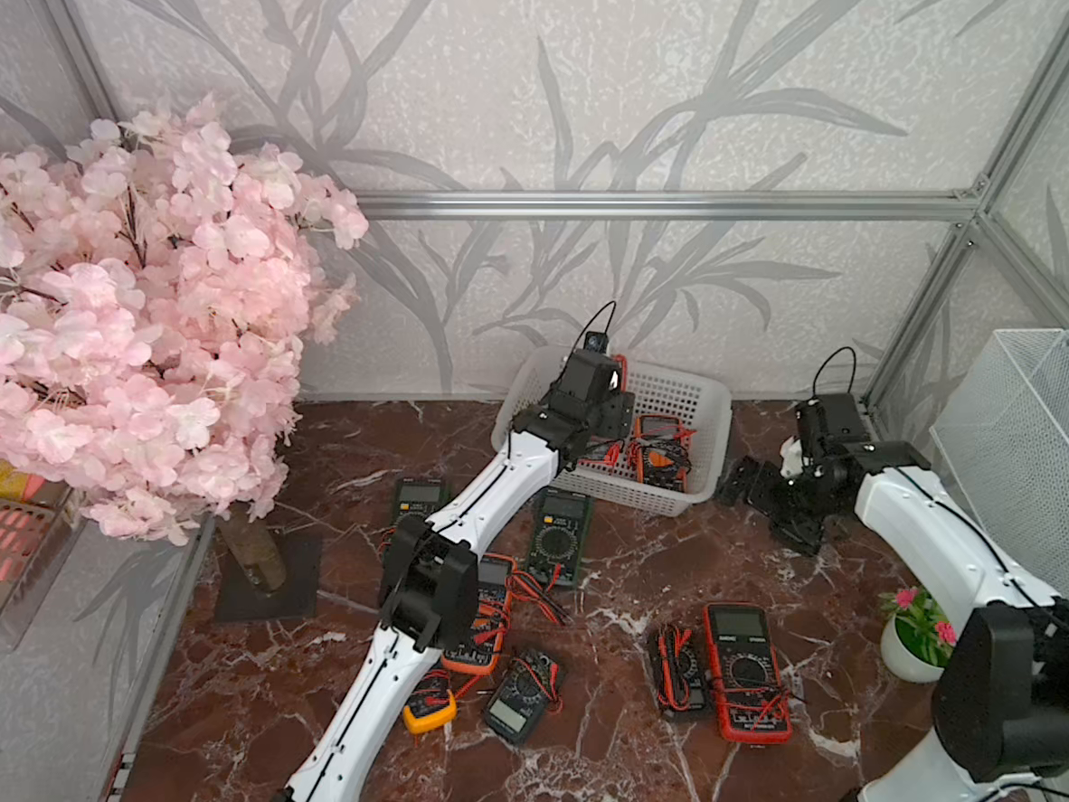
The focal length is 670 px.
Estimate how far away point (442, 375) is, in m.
1.246
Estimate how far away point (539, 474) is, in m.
0.770
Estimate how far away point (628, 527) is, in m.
1.058
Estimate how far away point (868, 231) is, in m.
1.022
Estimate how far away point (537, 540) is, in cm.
101.3
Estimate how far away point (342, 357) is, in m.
1.206
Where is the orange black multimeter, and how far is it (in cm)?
(659, 454), 107.8 cm
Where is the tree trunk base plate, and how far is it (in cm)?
(296, 598), 96.5 cm
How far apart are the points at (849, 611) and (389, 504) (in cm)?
71.3
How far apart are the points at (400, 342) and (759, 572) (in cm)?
70.9
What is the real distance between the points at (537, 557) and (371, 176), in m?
0.601
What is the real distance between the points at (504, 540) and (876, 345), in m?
0.753
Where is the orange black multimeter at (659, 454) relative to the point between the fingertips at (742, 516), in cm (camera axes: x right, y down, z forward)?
-7.9, -8.6, 17.2
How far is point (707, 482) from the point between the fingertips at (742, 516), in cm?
9.7
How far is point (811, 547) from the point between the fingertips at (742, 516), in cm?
10.2
